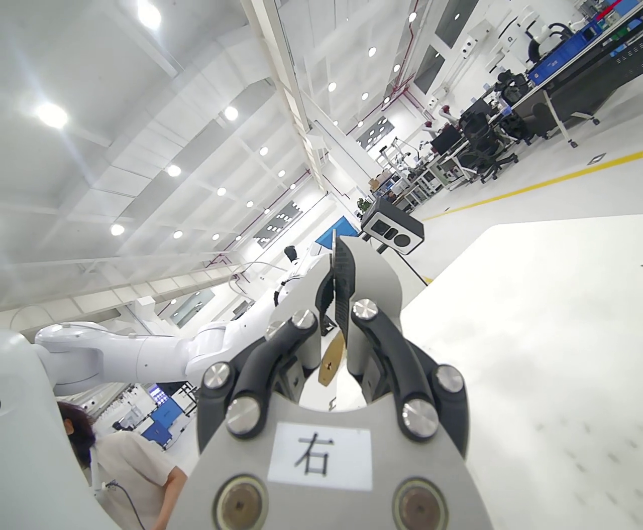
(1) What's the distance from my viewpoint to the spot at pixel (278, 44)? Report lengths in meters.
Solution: roughly 2.81 meters
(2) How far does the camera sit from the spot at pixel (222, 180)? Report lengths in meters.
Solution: roughly 4.84 meters
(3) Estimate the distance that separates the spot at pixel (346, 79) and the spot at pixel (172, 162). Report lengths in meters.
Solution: roughly 3.88 meters
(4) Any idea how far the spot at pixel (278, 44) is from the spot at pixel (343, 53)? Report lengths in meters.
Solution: roughly 2.05 meters
